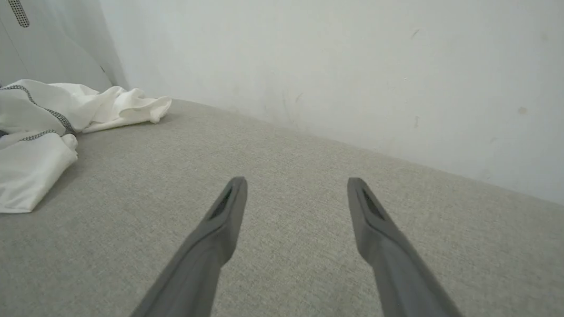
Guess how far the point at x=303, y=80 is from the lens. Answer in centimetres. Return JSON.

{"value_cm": 50.1}

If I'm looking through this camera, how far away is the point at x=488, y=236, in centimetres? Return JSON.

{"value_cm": 16.5}

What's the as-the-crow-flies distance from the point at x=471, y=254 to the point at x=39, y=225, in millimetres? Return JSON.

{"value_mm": 319}

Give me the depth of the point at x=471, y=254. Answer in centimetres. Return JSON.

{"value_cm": 15.2}

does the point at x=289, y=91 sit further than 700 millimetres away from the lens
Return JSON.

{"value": false}

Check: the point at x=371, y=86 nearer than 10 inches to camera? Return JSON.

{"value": false}

